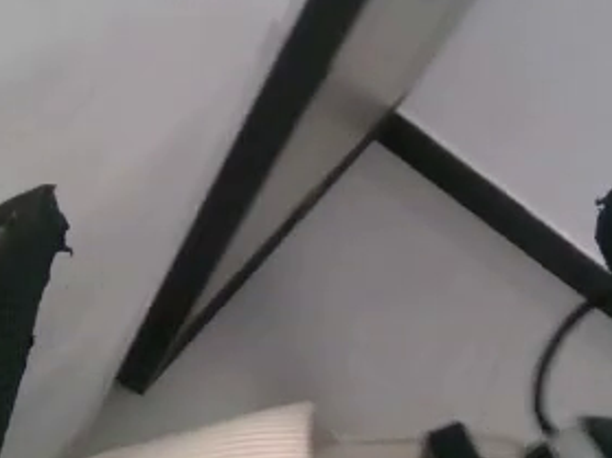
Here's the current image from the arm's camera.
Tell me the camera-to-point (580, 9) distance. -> 1106 mm.
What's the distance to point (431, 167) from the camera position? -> 1343 mm.
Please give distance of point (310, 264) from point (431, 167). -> 343 mm.
